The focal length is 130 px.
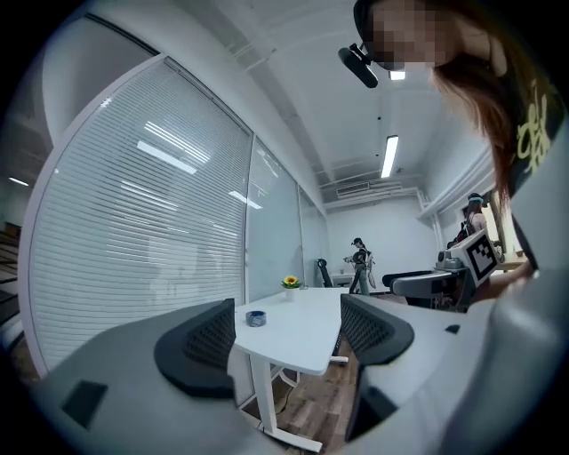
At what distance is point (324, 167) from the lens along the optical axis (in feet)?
10.52

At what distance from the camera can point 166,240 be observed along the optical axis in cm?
48.4

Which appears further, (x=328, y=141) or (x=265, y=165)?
(x=328, y=141)

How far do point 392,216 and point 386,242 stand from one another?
779mm

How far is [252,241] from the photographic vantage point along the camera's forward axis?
1.02 m

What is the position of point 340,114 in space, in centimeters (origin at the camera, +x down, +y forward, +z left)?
(-201.8, 182.3, -93.1)

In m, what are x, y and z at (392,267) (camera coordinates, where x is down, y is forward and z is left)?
(1.046, 2.969, -2.832)

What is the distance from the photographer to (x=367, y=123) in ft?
6.29

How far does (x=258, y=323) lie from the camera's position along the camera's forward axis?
19.12 inches

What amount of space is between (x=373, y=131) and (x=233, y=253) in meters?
3.22

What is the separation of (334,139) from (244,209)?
254.9cm

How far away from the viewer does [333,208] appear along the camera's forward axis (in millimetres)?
4183

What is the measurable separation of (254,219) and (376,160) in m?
3.48

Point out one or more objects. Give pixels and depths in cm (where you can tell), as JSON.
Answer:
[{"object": "person", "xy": [361, 262]}, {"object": "tape", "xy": [257, 319], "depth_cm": 49.1}, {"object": "table", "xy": [302, 338], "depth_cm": 38.9}]

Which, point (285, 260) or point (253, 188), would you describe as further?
point (285, 260)

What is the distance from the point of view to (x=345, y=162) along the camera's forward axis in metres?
2.99

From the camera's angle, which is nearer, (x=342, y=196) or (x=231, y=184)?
(x=231, y=184)

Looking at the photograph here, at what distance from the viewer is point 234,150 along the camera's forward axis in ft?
3.18
